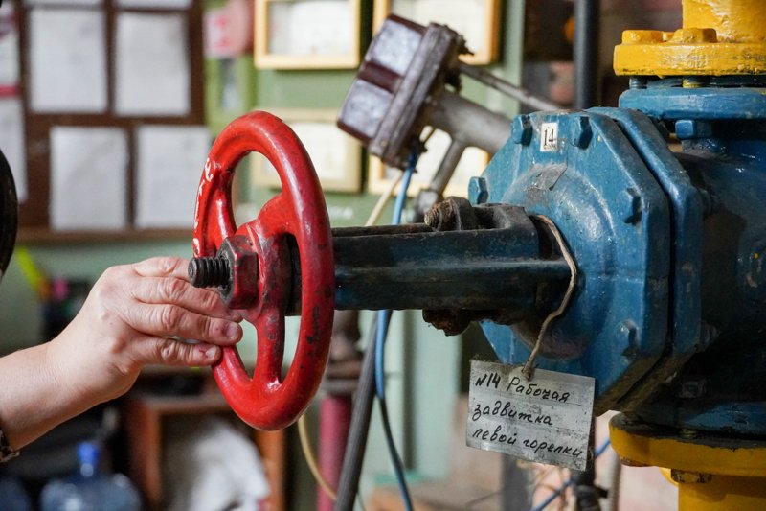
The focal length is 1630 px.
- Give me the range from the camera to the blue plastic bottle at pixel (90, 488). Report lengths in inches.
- It's roughly 153.9 inches from the lens.
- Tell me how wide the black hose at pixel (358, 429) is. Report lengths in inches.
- Best guess: 1.1 inches.
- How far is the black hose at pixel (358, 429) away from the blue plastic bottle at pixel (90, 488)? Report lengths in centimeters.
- They're about 170.5 centimeters apart.
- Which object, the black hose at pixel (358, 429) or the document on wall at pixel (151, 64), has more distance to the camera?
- The document on wall sits farther back.
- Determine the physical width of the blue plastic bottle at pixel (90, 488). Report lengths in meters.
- 0.219 meters or so.
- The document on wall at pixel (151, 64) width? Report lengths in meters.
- I'd estimate 0.200 meters.
